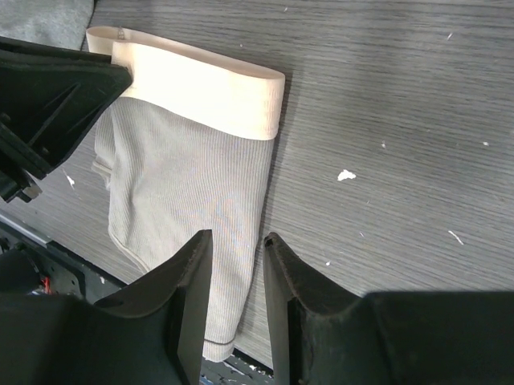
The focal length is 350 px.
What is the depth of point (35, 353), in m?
0.031
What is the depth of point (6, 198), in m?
0.178
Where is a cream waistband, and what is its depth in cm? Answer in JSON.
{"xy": [214, 88], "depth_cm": 20.1}
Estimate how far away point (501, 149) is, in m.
0.156
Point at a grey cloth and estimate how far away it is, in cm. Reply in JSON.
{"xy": [49, 23], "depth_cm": 27.5}
